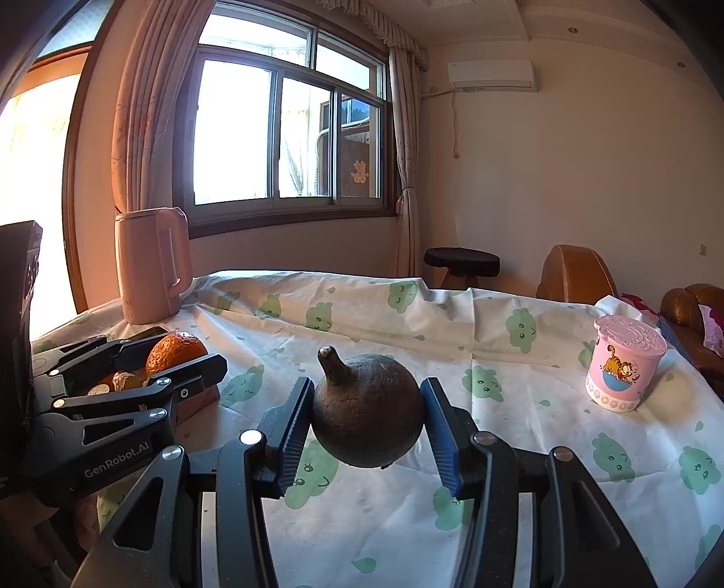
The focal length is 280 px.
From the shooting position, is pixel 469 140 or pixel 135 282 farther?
pixel 469 140

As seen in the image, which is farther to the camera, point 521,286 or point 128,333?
point 521,286

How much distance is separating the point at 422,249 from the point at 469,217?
529 millimetres

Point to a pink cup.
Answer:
(625, 369)

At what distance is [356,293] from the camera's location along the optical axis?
1.363 ft

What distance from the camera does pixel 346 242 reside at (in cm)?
194.6

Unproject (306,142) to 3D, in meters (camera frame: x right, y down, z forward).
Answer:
(-0.387, -1.120, 1.569)

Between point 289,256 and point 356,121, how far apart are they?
1296mm

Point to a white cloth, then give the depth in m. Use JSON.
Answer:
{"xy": [534, 362], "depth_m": 0.305}

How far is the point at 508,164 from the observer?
188.3 cm

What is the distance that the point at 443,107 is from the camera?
201.2 cm

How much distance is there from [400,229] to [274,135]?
134.5 cm

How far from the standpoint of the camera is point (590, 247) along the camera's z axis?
166.0cm

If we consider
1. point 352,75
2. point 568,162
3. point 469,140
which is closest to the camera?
point 568,162

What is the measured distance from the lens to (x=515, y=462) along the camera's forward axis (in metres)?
0.062

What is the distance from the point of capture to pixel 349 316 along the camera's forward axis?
15.63 inches

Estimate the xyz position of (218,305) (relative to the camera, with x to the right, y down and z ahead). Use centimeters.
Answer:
(-26.5, -1.1, 45.4)

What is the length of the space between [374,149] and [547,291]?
1.755m

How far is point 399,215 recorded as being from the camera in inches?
90.47
